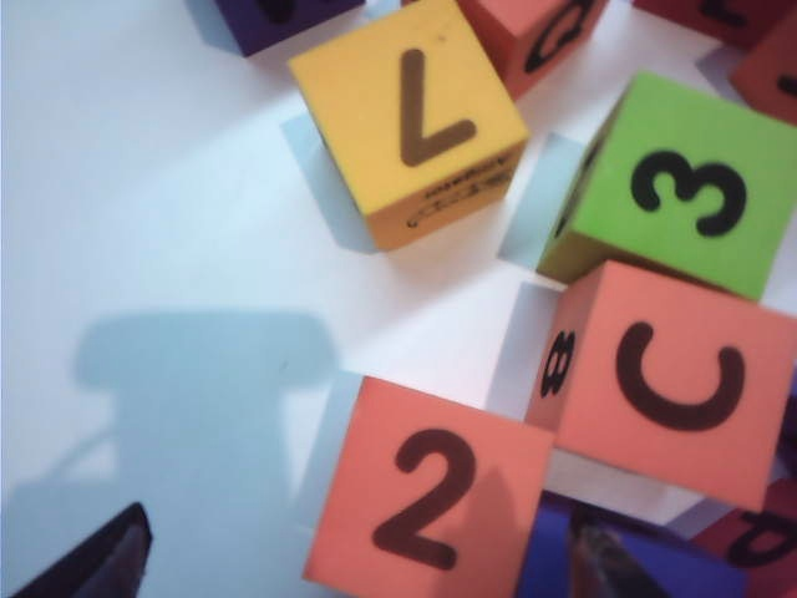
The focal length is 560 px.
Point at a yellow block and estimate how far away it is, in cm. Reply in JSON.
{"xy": [419, 121], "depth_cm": 15.3}
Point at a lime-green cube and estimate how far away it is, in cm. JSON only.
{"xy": [681, 192], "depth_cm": 14.8}
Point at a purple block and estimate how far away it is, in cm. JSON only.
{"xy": [262, 24], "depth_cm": 19.9}
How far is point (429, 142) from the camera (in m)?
0.152
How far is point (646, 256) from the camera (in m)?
0.145
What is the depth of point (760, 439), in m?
0.137
